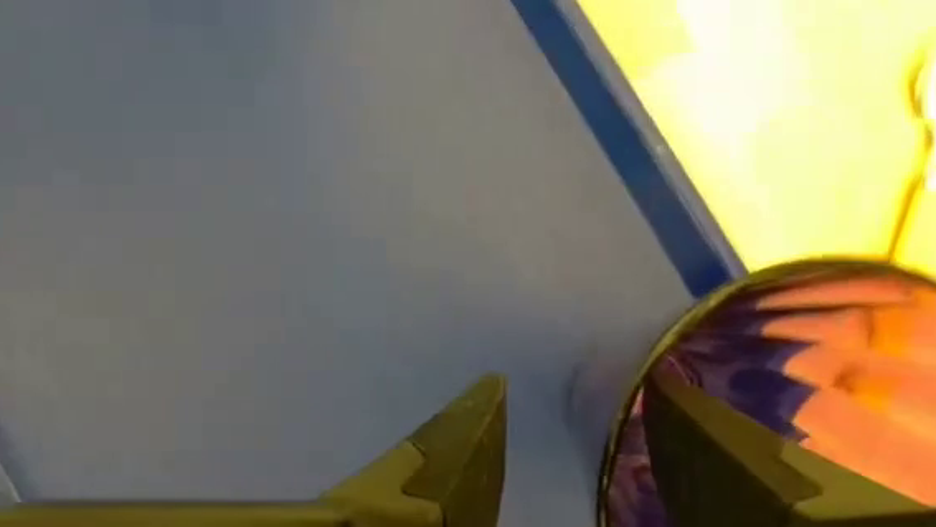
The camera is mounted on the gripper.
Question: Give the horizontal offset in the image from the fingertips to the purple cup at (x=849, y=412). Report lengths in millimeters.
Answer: 146 mm right, approximately.

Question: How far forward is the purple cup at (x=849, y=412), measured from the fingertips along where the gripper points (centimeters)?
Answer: About 12.4 cm.

